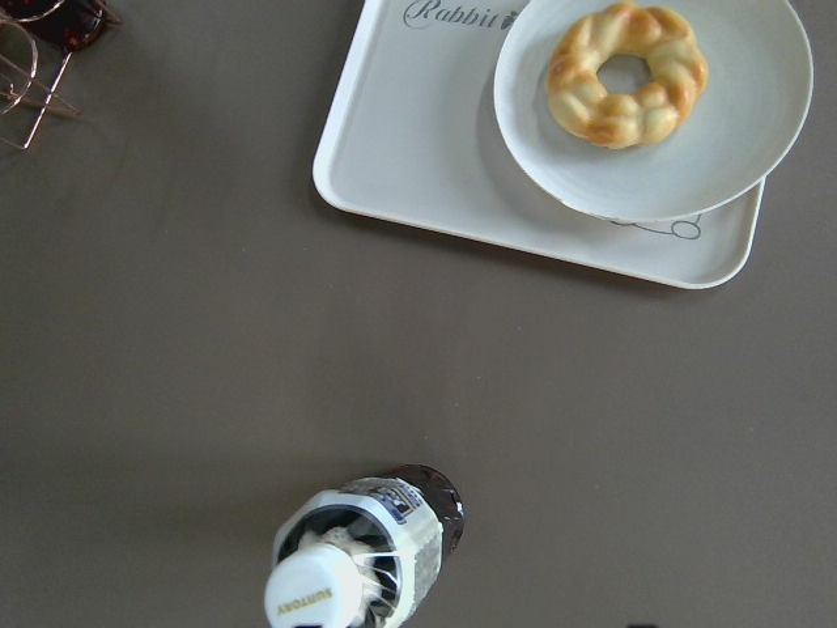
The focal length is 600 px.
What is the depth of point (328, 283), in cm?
44.4
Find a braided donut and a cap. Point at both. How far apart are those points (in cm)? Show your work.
Braided donut: pixel (615, 121), depth ~ 39.3 cm
Cap: pixel (315, 588), depth ~ 24.0 cm
Offset in the image plane ~ 28.8 cm
Depth offset = 39.3 - 24.0 = 15.3 cm
Total distance = sqrt(offset in the image plane**2 + depth offset**2) = sqrt(28.8**2 + 15.3**2) = 32.6 cm
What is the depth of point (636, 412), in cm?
38.8
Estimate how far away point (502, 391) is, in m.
0.406
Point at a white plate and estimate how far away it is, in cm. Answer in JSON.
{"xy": [742, 127], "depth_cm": 39.8}
